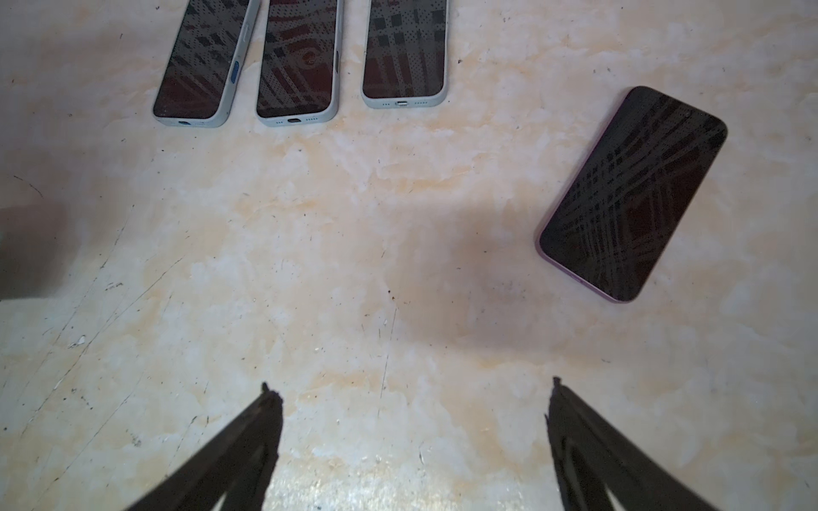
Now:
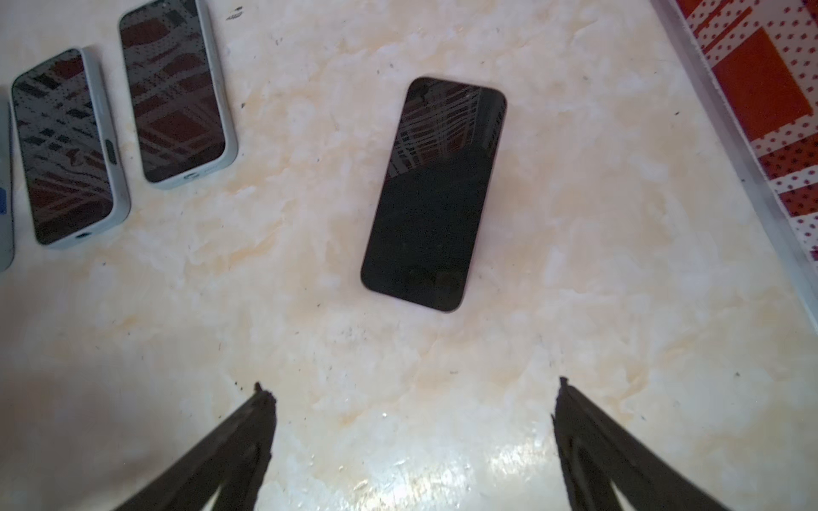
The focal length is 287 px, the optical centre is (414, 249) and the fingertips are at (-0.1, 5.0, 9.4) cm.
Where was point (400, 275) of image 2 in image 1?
[574, 253]
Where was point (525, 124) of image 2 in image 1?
[734, 160]
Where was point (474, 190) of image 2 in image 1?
[672, 203]
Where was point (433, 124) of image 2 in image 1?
[644, 130]
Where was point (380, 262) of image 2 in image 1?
[558, 235]
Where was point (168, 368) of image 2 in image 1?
[331, 256]
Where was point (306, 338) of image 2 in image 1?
[466, 276]
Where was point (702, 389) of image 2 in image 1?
out of view
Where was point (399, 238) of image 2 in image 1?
[583, 220]
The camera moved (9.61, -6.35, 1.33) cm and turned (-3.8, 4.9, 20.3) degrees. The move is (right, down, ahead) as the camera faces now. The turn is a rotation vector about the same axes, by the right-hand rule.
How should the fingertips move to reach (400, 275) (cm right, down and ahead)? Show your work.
Same point in image 1: (574, 253)
Lens distortion: small
Without the rotation = (574, 253) rotated by (3.8, -4.9, -20.3) degrees = (533, 185)
Shift in x = 533 - 400 = 133 px
Pixels from centre = 533 - 414 = 119 px
Depth = (focal length * move right - pixels from centre * move ahead) / shift = (287 * 9.61 - 119 * 1.33) / 133 = (2758.07 - 158.27) / 133 = 2599.8 / 133 = 19.5 cm
Right of the camera = (x - centre x) * depth / focal length = (400 - 414) * 19.5 / 287 = -1.0 cm
Down from the camera = (y - centre y) * depth / focal length = (275 - 249) * 19.5 / 287 = 1.8 cm
From the fingertips = (right, down, depth) - fingertips = (-1.0, 1.8, 19.5) - (-0.1, 5.0, 9.4) = (-0.9, -3.2, 10.1) cm
Between the fingers? no
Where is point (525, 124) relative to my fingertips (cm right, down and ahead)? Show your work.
Same point in image 1: (734, 160)
Lens distortion: small
Without the rotation = (734, 160) rotated by (3.8, -4.9, -20.3) degrees = (644, 50)
Shift in x = 644 - 525 = 119 px
Pixels from centre = 644 - 414 = 230 px
Depth = (focal length * move right - pixels from centre * move ahead) / shift = (287 * 9.61 - 230 * 1.33) / 119 = (2758.07 - 305.9) / 119 = 2452.17 / 119 = 20.6 cm
Right of the camera ≈ 8.0 cm
Down from the camera ≈ -8.4 cm
From the fingertips = (right, down, depth) - fingertips = (8.0, -8.4, 20.6) - (-0.1, 5.0, 9.4) = (8.1, -13.4, 11.2) cm
Between the fingers? no
